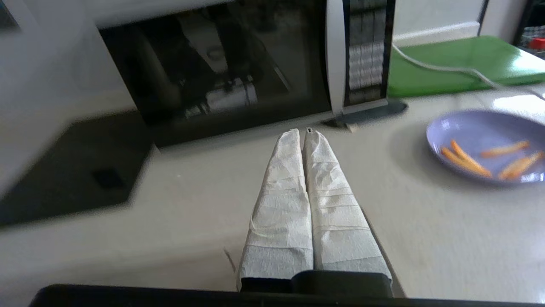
Guess how far the black-and-silver microwave located at column 238, row 64 is from the lens. Use cm. Reply in plain English. The black-and-silver microwave located at column 238, row 64 appears at a camera distance of 47.5 centimetres.
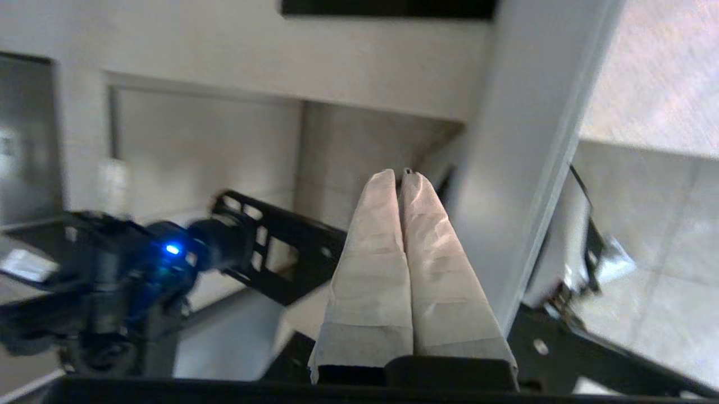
Guess how far pixel column 163, row 247 is from the lens. Use cm. Reply in plain English. Pixel column 163, row 247 appears at a camera distance of 49.4 centimetres.
